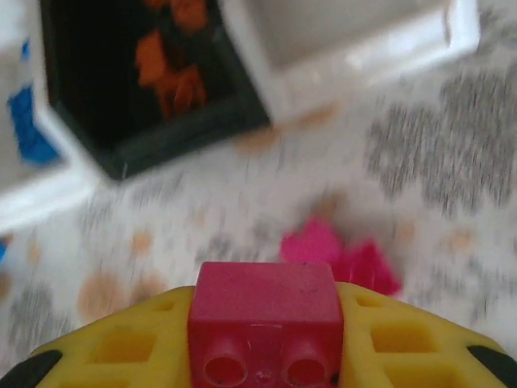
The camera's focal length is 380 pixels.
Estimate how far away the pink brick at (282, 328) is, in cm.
7.1
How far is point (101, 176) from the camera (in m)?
0.253
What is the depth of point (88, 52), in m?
0.269
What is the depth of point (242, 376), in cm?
7.4
